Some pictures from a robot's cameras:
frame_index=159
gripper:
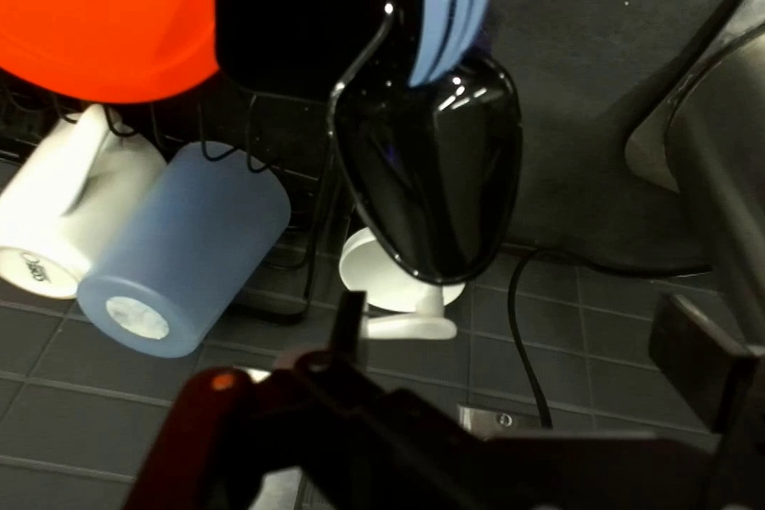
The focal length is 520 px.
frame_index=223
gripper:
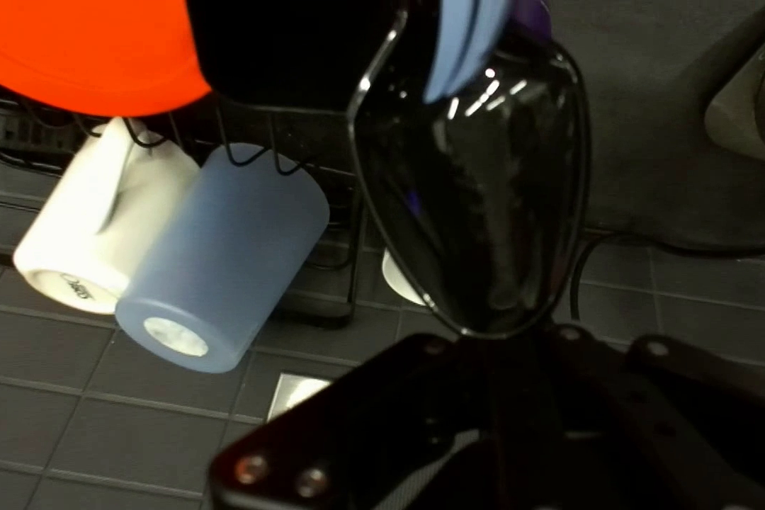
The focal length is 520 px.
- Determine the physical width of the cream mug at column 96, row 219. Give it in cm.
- 6.6 centimetres.
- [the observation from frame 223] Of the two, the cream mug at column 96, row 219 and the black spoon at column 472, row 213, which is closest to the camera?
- The black spoon.
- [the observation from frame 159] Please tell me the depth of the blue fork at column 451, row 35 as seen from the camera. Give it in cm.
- 13.0 centimetres.
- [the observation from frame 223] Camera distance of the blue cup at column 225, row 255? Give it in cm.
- 28.7 centimetres.
